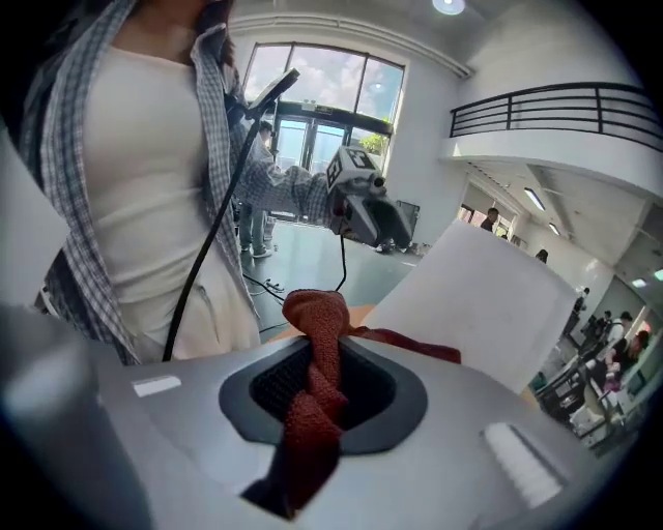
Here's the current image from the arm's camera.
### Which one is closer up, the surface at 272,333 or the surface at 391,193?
surface at 272,333

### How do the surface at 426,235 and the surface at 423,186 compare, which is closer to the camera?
surface at 423,186

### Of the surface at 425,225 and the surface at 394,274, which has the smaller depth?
surface at 394,274

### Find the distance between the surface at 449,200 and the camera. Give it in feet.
10.5

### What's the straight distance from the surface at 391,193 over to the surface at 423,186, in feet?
2.7

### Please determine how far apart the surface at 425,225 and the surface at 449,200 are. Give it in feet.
3.0

